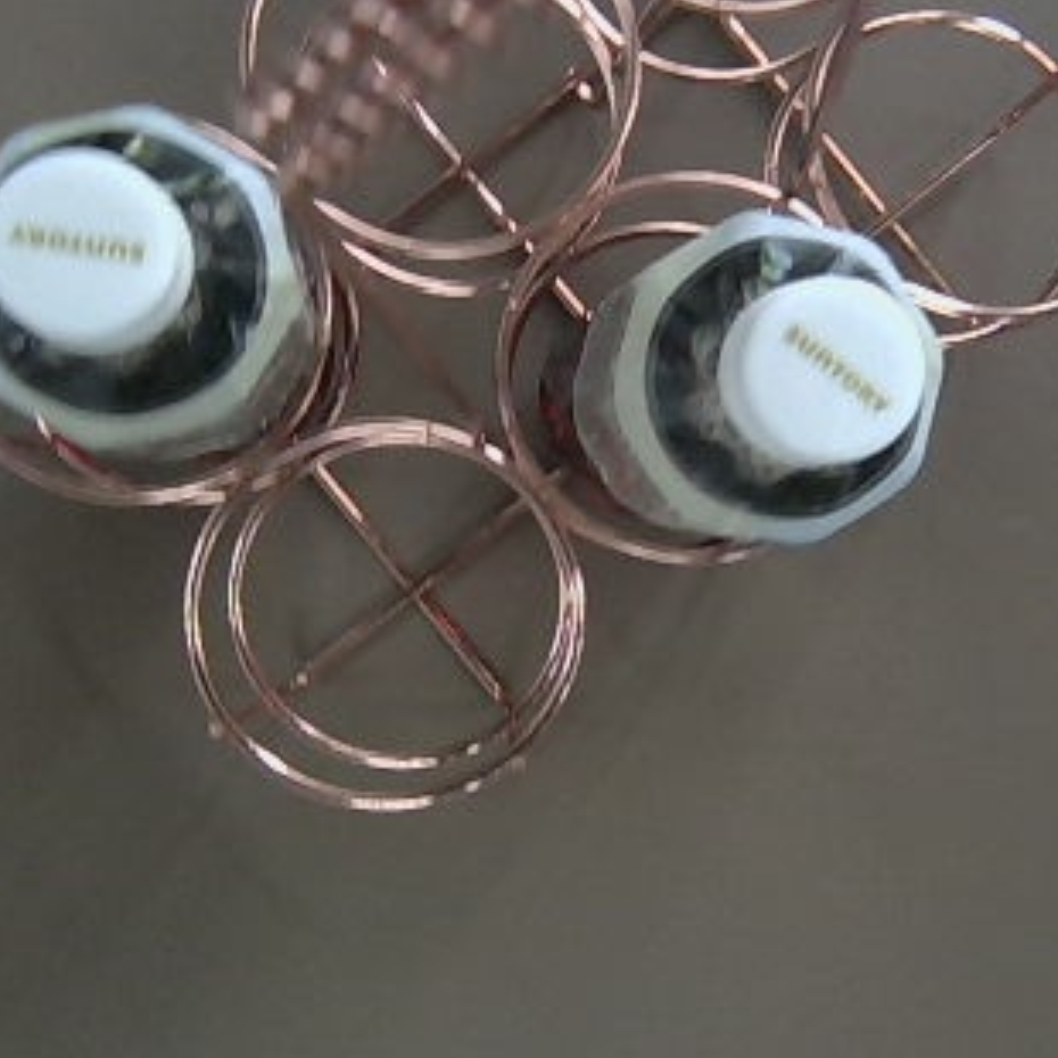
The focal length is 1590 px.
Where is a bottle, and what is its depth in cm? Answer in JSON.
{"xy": [759, 380], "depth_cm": 26.7}
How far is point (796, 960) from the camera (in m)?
0.430
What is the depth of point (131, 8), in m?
0.400
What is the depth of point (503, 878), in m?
0.422
